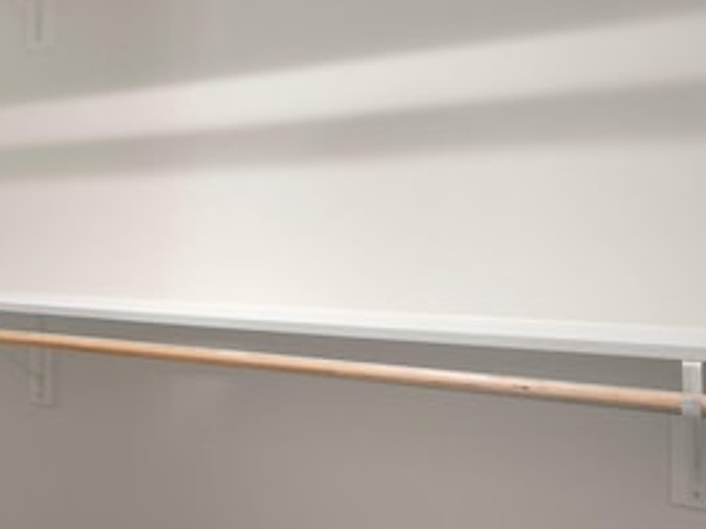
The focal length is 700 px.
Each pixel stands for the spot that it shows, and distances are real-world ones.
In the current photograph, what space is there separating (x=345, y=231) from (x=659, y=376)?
0.63 m

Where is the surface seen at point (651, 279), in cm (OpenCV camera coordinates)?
(50, 3, 128)

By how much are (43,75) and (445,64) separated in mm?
1072

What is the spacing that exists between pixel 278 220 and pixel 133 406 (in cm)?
60

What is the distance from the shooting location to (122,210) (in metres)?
1.68

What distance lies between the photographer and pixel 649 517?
129cm

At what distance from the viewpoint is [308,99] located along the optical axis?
1504mm

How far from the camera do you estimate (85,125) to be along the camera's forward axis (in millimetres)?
1720

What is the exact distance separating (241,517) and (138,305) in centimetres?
54

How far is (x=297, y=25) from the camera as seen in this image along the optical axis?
4.96 feet

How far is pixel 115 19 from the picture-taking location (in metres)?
1.68

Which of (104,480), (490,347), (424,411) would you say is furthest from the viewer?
(104,480)

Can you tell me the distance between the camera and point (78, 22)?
172cm

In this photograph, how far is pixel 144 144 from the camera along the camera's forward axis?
1655 mm

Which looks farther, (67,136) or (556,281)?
(67,136)

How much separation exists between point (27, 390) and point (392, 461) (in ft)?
3.35

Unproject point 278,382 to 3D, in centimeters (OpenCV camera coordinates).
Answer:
(-17, 26, 153)

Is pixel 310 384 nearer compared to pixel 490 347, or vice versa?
pixel 490 347

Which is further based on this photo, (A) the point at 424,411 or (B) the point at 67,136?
(B) the point at 67,136

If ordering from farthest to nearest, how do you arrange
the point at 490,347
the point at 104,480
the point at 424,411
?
the point at 104,480 > the point at 424,411 > the point at 490,347

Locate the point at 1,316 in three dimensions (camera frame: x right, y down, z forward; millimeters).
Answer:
(-925, 135, 1712)

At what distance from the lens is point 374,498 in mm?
1454

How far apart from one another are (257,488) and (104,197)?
0.80 metres
